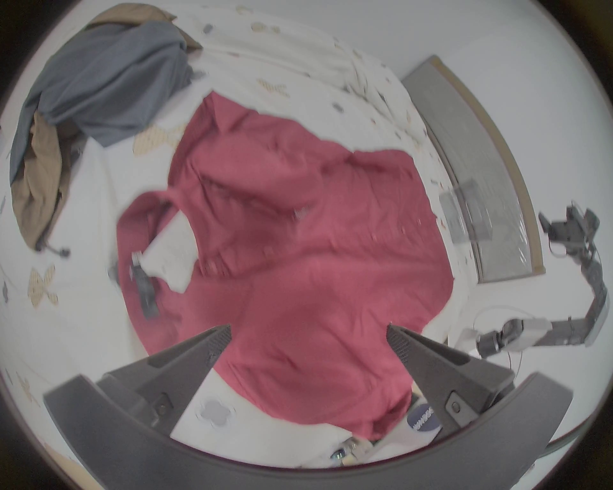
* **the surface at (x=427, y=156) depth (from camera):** 0.590 m
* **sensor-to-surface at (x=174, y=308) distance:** 0.118 m
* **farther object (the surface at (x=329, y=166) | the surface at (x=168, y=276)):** the surface at (x=329, y=166)
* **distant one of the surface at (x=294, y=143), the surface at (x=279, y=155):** the surface at (x=294, y=143)
